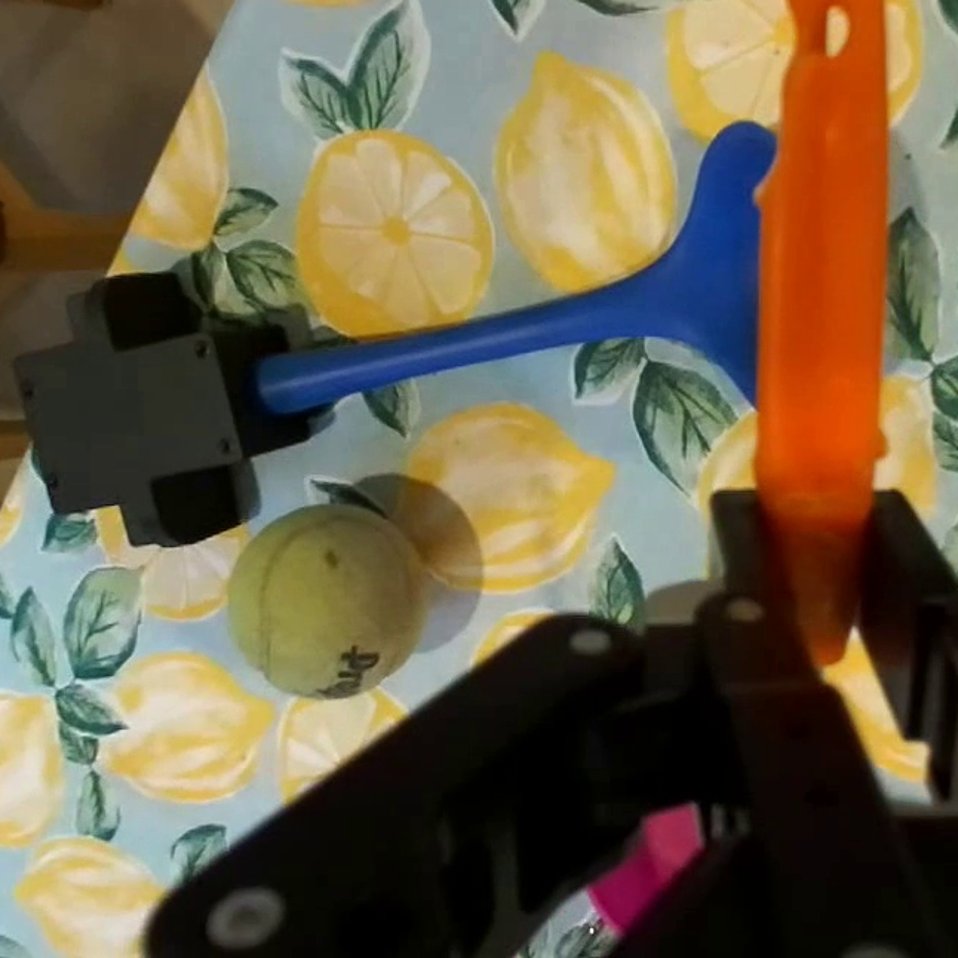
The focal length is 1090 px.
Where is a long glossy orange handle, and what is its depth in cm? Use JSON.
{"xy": [826, 189], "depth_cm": 14.6}
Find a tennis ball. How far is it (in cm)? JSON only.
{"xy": [325, 607], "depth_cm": 34.6}
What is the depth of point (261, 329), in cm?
39.5
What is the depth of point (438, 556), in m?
0.40
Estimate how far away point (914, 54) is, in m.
0.32
